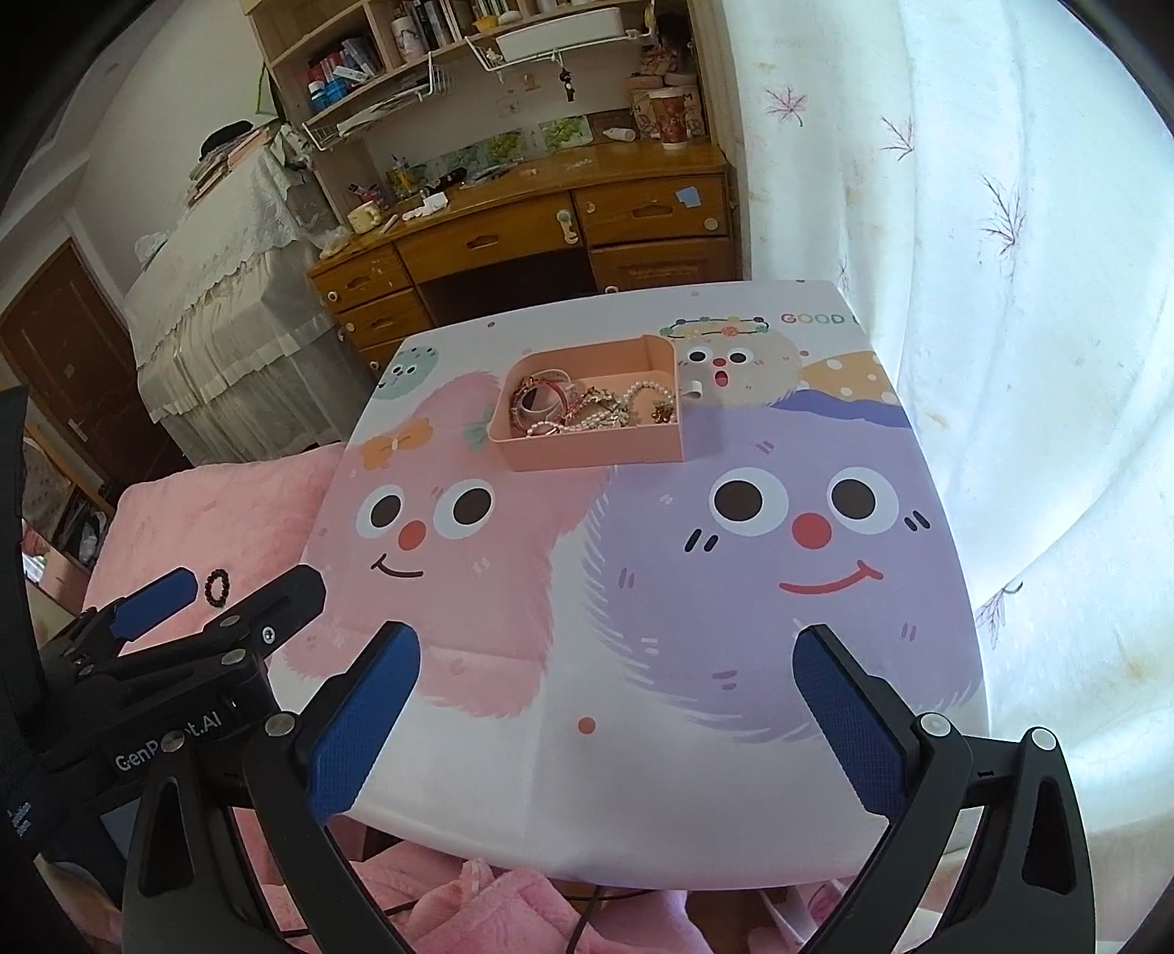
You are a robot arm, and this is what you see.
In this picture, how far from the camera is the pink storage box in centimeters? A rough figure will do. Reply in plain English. It's 47 cm away.
